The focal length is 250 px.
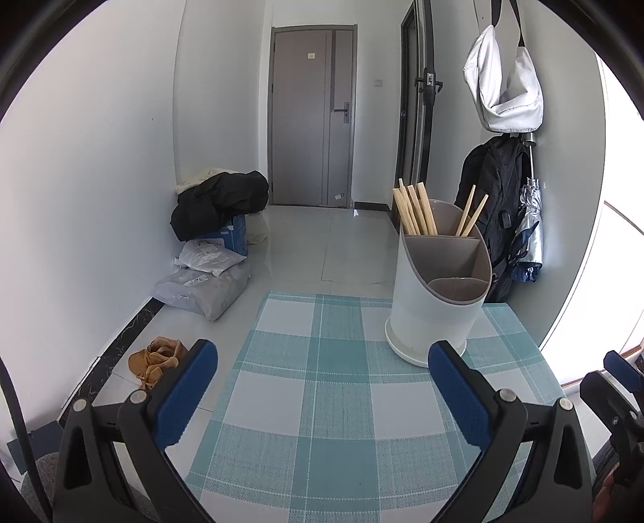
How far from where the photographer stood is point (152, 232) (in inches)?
35.16

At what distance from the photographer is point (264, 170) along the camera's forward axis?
2.307m

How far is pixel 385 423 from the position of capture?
206mm

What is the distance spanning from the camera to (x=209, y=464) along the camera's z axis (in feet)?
0.501

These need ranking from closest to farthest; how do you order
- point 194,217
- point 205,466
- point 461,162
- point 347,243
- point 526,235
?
point 205,466 → point 526,235 → point 461,162 → point 194,217 → point 347,243

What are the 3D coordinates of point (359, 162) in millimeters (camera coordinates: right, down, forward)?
(365, -1094, 2239)

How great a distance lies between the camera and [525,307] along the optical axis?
17.15 inches

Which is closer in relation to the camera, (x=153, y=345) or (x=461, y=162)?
(x=153, y=345)

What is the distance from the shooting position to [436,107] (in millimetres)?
893

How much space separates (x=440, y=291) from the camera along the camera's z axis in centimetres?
22.8

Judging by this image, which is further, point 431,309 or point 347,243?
point 347,243

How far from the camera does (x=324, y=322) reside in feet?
1.125

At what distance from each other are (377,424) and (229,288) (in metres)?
0.918

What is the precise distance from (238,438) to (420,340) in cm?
21.3

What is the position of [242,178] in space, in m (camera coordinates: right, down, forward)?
(-0.371, -0.449, 1.057)

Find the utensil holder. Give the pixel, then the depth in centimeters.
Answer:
[437,298], 21.7 centimeters

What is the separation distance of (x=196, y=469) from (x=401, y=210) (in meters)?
0.322

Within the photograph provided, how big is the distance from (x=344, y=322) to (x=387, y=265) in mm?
1133

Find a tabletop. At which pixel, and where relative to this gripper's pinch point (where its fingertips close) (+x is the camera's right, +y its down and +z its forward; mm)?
(322, 402), offset (1, 96, 98)
